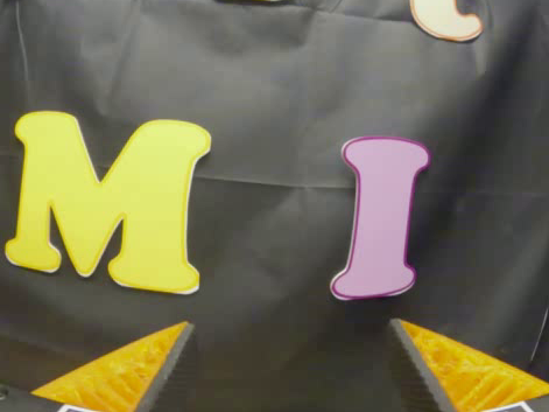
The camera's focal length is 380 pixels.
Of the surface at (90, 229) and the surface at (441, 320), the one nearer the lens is the surface at (90, 229).
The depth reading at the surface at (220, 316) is 53cm.
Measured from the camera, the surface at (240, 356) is 54cm away.
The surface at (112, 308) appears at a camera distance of 51cm.
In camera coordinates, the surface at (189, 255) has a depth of 52cm.
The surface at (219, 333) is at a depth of 53cm.
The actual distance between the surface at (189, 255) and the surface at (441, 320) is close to 45cm.
